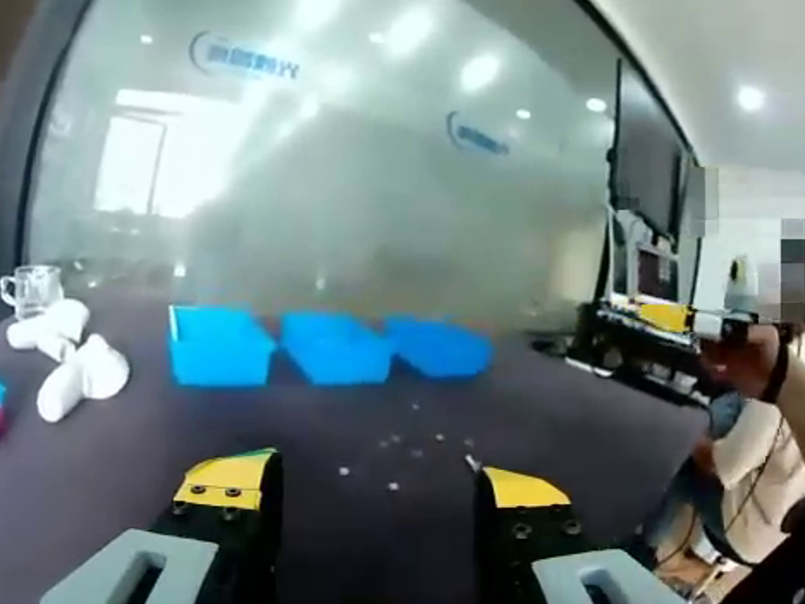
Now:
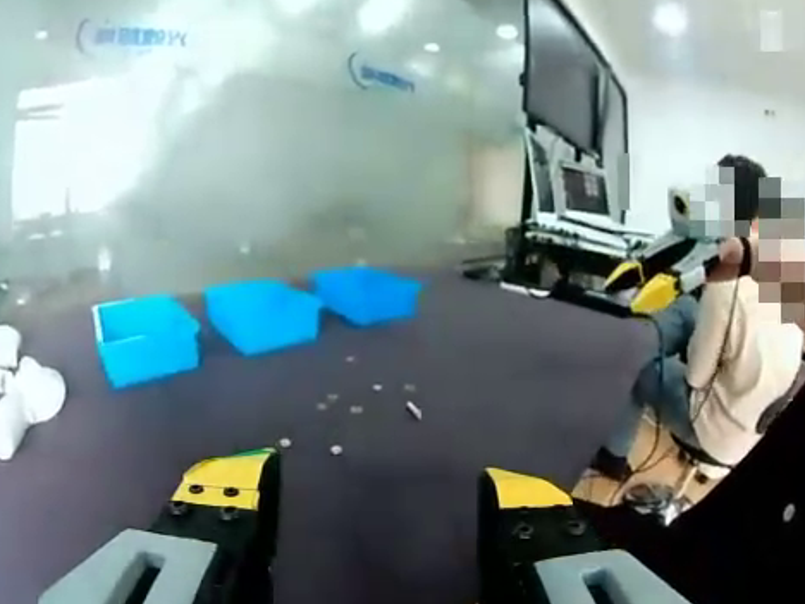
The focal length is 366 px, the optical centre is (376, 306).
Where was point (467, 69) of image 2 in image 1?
[557, 140]
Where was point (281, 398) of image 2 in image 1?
[343, 430]
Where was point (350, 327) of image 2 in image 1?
[418, 377]
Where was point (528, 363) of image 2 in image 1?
[584, 437]
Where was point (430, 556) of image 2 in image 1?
[467, 599]
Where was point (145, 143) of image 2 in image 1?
[244, 162]
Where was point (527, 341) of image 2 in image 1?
[585, 416]
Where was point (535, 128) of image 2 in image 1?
[618, 206]
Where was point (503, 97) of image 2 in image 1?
[589, 171]
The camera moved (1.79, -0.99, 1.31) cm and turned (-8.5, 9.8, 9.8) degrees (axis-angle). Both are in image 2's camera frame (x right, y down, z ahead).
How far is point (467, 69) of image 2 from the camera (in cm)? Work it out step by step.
Same point in image 1: (557, 140)
Lens distortion: too large to triangulate
Depth by eye ≈ 102.9 cm
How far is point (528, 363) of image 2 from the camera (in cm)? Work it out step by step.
Same point in image 1: (584, 437)
Lens distortion: too large to triangulate
Depth by eye ≈ 43.8 cm
